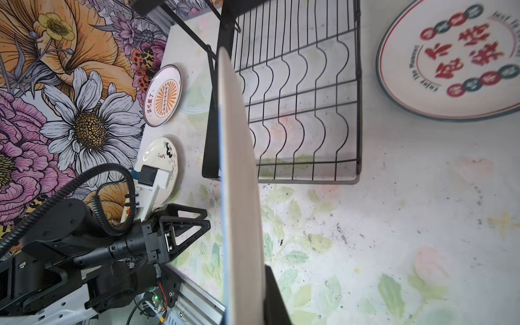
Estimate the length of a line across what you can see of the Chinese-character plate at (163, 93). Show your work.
Actual size ≈ 19.9 cm
Edge pixels: (150, 125), (175, 66)
Size in pixels = √((175 - 150)² + (125 - 66)²) = 64 px
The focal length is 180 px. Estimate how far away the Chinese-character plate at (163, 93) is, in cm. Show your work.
Distance from the camera = focal length · actual size / size in pixels = 180 · 19.9 / 64 = 56.0 cm
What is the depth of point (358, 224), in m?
0.287
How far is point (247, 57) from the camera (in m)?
0.445
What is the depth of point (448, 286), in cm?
22.8
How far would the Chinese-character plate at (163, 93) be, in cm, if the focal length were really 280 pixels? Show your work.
Distance from the camera = focal length · actual size / size in pixels = 280 · 19.9 / 64 = 87.1 cm
